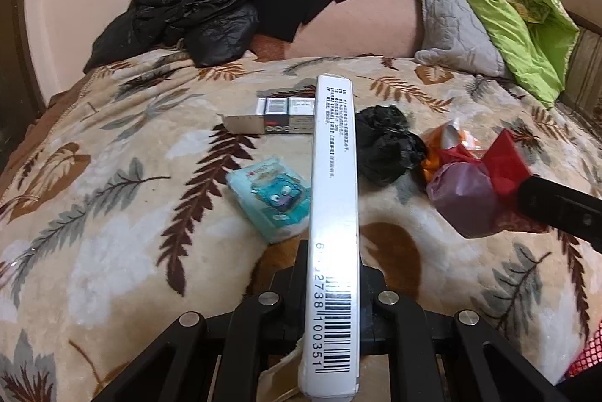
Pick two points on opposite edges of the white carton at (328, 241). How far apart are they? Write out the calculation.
Actual size ≈ 1.4 cm
Endpoints: (309, 241), (358, 243)
Apparent size = √((358 - 309)² + (243 - 241)²) = 49 px
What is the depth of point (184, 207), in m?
0.203
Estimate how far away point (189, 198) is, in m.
0.211
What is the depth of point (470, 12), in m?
0.543
